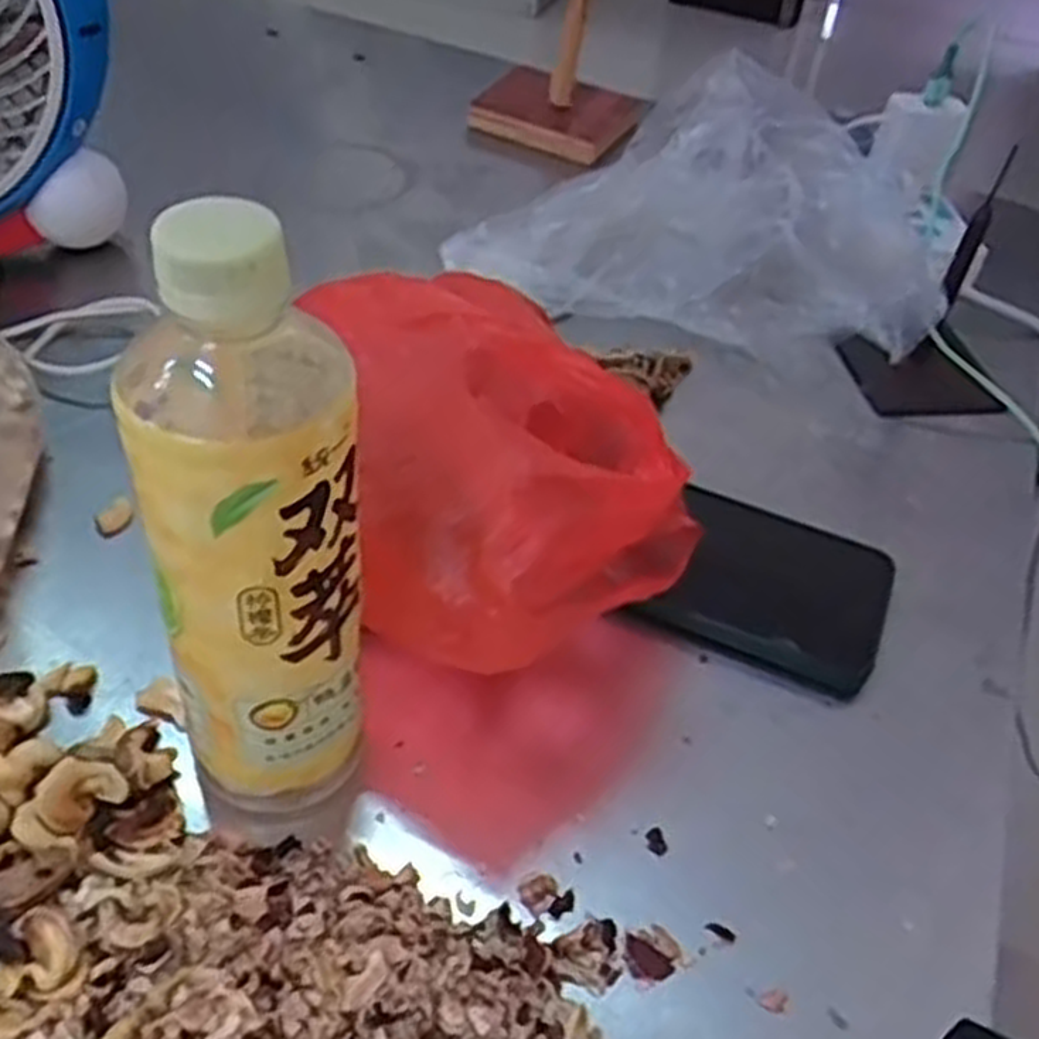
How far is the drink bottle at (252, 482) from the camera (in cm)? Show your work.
Endpoints: (188, 200), (337, 828)
True size ≈ 19.4 cm
Size in pixels = √((337 − 188)² + (828 − 200)²) = 645 px
Focal length ≈ 1060 px
Depth = focal length × true size / size in pixels = 1060 × 19.4 / 645 = 31.9 cm
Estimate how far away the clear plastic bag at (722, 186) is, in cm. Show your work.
Endpoints: (446, 240), (925, 334)
True size ≈ 28.0 cm
Size in pixels = √((925 − 446)² + (334 − 240)²) = 488 px
Depth = focal length × true size / size in pixels = 1060 × 28.0 / 488 = 60.8 cm
